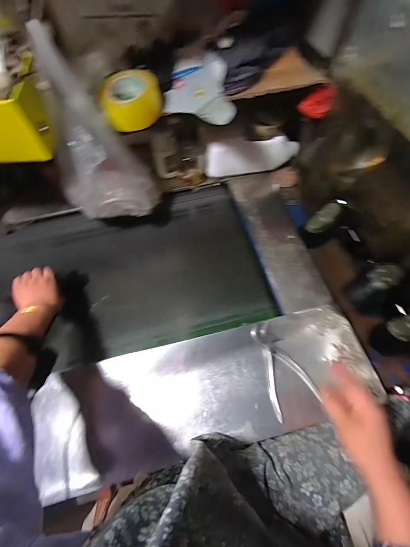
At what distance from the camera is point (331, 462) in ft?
1.420

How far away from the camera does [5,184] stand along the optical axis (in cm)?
76.7

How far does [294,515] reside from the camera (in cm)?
41.1

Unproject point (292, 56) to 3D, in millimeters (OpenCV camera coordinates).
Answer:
(215, -535, 623)

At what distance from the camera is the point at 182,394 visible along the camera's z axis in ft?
1.735

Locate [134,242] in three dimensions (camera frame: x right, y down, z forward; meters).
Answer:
(-0.210, -0.091, 0.752)

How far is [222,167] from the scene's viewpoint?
2.642ft

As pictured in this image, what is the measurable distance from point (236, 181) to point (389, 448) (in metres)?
0.750

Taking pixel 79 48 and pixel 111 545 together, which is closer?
pixel 111 545

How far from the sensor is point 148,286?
2.516ft

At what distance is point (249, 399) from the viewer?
20.69 inches

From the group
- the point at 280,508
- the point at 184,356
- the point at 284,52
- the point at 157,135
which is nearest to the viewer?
the point at 280,508

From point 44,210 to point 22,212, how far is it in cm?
6.6

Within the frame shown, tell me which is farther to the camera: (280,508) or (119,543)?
(280,508)

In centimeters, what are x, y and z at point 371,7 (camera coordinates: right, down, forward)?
(29.6, -47.2, 44.9)

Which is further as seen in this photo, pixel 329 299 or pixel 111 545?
pixel 329 299

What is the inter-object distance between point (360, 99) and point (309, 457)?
70.4 centimetres

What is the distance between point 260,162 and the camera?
807 millimetres

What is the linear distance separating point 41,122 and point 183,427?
654 mm

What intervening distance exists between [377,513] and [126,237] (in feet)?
2.412

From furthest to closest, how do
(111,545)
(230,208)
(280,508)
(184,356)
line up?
1. (230,208)
2. (184,356)
3. (280,508)
4. (111,545)

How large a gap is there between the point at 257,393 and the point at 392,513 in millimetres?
257

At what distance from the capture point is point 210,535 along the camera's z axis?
0.254 meters
